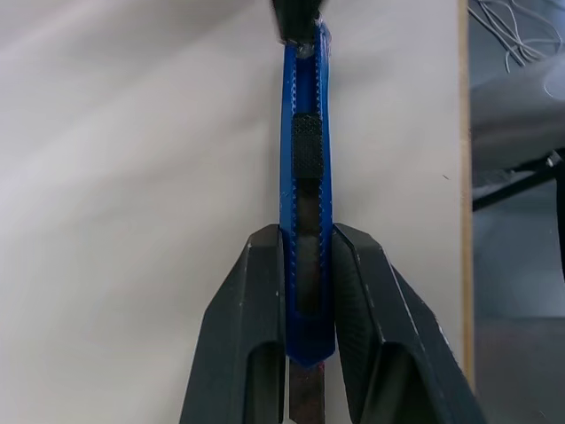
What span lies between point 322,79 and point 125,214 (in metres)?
0.074

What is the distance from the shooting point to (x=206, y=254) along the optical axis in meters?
0.102

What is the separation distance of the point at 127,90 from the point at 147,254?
63 mm

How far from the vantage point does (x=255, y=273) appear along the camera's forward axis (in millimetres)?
70

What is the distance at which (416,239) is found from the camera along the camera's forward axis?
0.333ft

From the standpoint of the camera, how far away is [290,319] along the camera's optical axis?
8.4cm

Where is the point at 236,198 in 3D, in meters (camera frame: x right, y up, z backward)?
(-0.014, 0.004, -0.109)

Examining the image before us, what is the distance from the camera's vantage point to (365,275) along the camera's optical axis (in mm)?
70

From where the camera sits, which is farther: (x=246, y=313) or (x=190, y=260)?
(x=190, y=260)

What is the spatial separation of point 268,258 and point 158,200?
50mm

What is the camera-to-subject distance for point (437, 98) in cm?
11.9

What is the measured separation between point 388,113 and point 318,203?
0.047 metres

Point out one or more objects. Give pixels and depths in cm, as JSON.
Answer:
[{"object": "slim blue plastic cutter", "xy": [306, 191], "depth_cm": 9.5}]

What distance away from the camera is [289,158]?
0.099m

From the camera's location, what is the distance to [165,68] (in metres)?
0.127

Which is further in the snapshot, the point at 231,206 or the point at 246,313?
the point at 231,206

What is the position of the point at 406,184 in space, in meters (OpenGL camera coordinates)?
(0.038, 0.009, -0.108)

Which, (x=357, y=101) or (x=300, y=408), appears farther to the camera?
(x=357, y=101)
